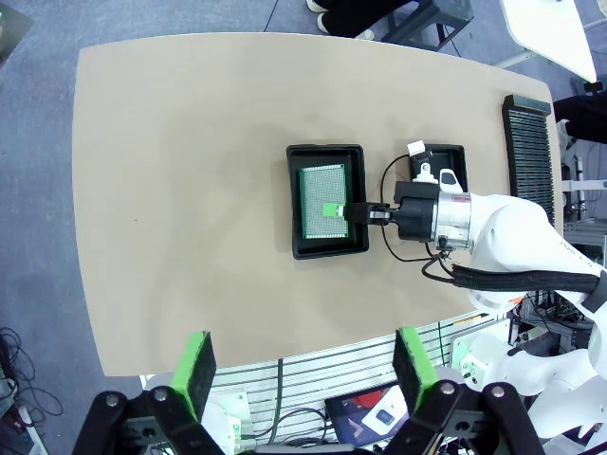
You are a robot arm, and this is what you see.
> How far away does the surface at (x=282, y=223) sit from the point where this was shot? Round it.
Around 58 centimeters
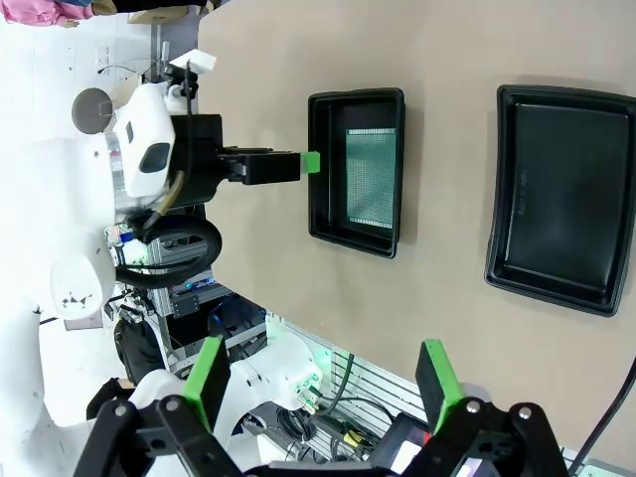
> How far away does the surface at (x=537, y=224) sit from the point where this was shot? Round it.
Around 30 centimeters
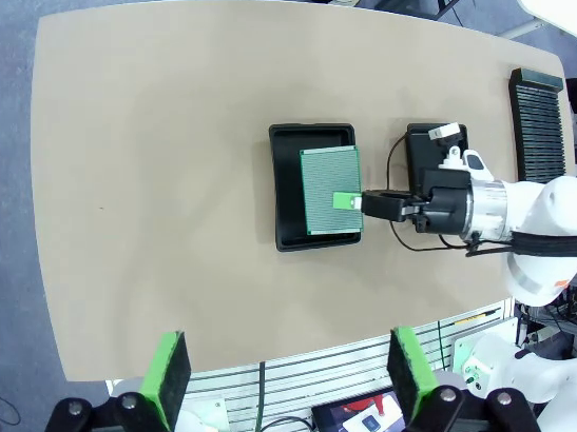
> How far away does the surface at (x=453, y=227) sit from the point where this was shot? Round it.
Around 46 centimeters
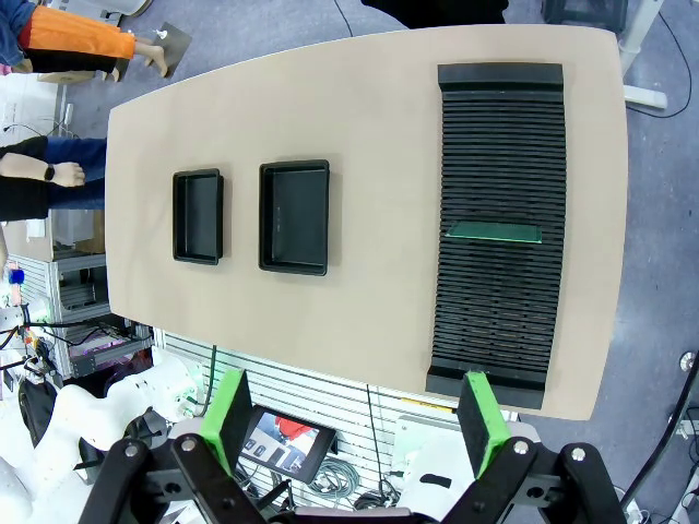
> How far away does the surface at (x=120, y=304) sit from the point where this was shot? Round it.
Around 98 centimeters
